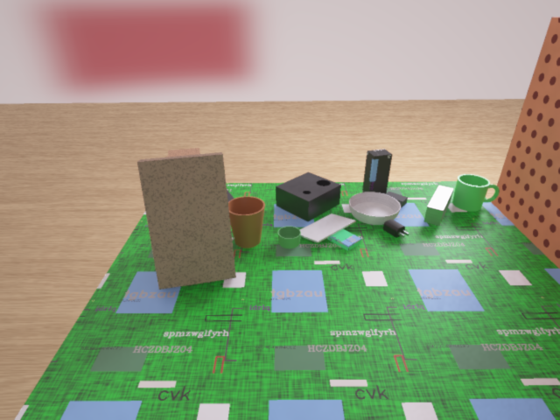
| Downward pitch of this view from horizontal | 30° |
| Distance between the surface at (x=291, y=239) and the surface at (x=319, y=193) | 161 mm |
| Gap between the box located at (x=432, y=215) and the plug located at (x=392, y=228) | 79 mm |
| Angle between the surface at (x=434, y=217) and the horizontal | 90° |
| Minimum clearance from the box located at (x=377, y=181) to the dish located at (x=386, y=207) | 14 mm |
